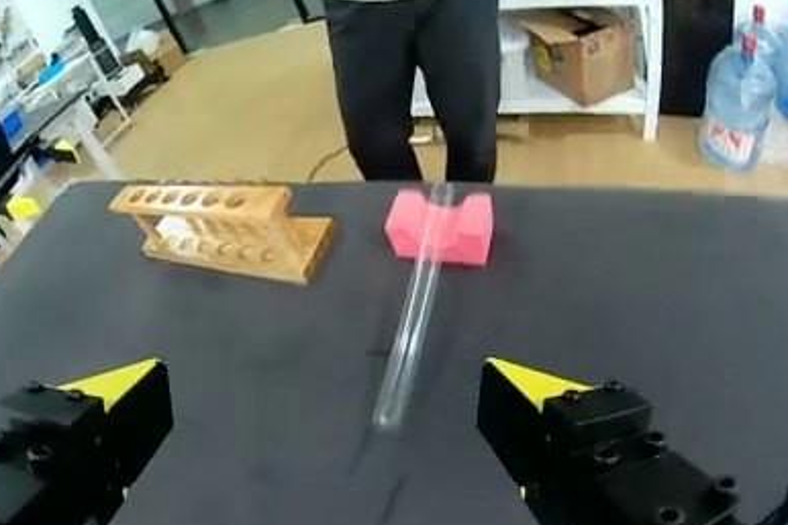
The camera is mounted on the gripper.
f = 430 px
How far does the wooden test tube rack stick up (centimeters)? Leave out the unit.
8.6
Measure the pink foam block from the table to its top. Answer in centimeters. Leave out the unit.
3.9
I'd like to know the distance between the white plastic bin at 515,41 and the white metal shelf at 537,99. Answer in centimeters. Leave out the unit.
22.7
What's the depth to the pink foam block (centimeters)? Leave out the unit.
31.9
